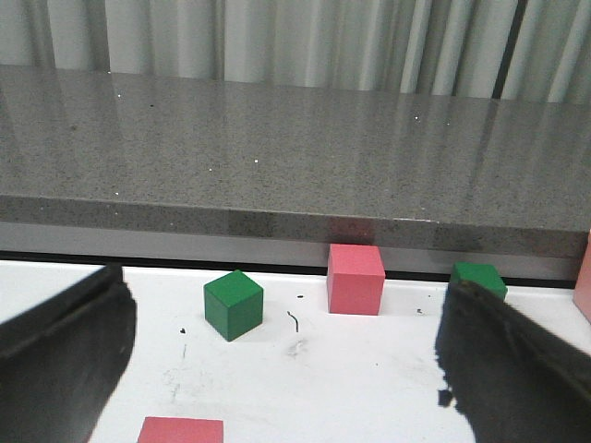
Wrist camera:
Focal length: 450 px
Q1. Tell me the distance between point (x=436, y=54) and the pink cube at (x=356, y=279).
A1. The straight-line distance between point (x=436, y=54) and the pink cube at (x=356, y=279) is 81.7 centimetres.

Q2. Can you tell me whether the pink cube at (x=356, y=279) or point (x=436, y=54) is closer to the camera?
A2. In this photo, of the pink cube at (x=356, y=279) and point (x=436, y=54), the one closer to the camera is the pink cube at (x=356, y=279).

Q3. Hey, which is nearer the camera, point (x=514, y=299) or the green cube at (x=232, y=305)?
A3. Between point (x=514, y=299) and the green cube at (x=232, y=305), the one more in the foreground is the green cube at (x=232, y=305).

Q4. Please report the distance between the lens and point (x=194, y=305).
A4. From the viewpoint of this photo, point (x=194, y=305) is 54.6 centimetres away.

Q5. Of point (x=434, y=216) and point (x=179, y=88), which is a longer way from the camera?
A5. As for point (x=434, y=216) and point (x=179, y=88), the farther away is point (x=179, y=88).

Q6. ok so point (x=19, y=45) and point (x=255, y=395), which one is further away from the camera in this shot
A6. Depth comparison of point (x=19, y=45) and point (x=255, y=395): the farther is point (x=19, y=45).

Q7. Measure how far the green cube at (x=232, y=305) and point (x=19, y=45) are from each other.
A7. The green cube at (x=232, y=305) and point (x=19, y=45) sit about 99.5 centimetres from each other.

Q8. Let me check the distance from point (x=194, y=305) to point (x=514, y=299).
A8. Measured in 3D, the distance from point (x=194, y=305) to point (x=514, y=299) is 40.8 centimetres.

